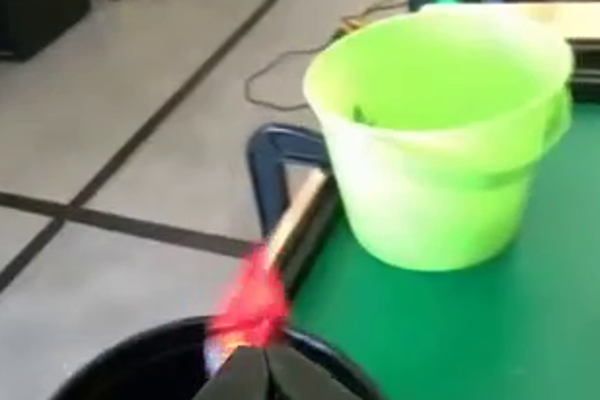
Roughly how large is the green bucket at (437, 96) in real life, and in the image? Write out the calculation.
Actual size: about 16.3 cm
Edge pixels: (417, 12), (499, 250)
Size in the image = sqrt((499 - 417)^2 + (250 - 12)^2) = 252 px
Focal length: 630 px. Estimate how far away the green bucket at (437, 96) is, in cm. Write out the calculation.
Depth = focal length * actual size / size in the image = 630 * 16.3 / 252 = 40.8 cm
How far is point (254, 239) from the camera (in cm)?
180.3
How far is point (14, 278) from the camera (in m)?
1.943
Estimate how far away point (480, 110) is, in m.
0.415
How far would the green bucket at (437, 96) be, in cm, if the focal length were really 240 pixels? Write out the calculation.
Depth = focal length * actual size / size in the image = 240 * 16.3 / 252 = 15.5 cm
